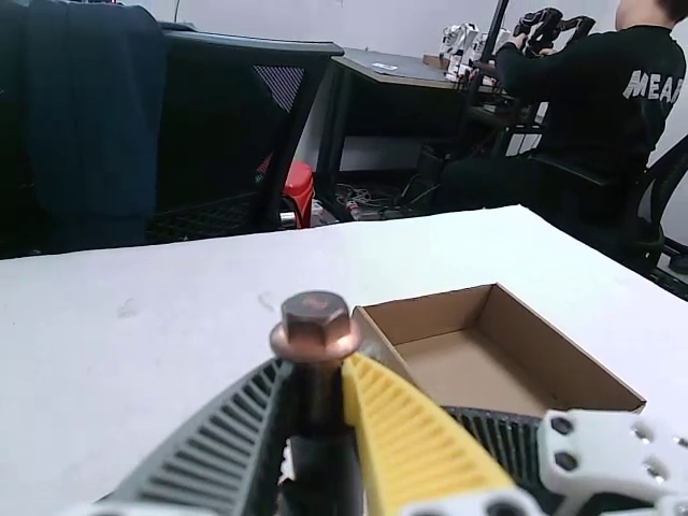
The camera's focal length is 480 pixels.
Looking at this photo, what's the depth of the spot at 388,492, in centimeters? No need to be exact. 8 cm
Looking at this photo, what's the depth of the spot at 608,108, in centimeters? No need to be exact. 144 cm
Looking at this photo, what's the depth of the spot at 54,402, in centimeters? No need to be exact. 37 cm
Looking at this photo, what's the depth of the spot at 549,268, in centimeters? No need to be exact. 71 cm
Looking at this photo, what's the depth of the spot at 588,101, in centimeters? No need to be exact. 147 cm
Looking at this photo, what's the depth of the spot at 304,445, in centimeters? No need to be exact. 12 cm
